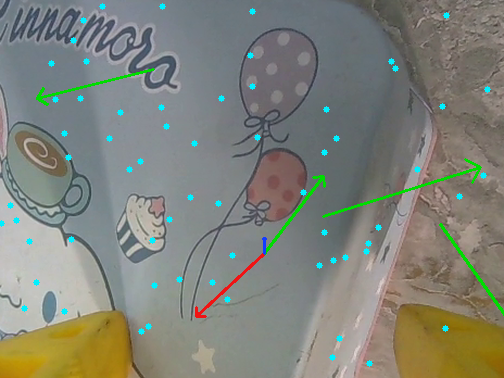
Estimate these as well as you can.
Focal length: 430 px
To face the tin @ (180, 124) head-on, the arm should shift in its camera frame up.
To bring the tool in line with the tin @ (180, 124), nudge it left.
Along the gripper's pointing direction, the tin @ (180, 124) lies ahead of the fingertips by 1.6 centimetres.
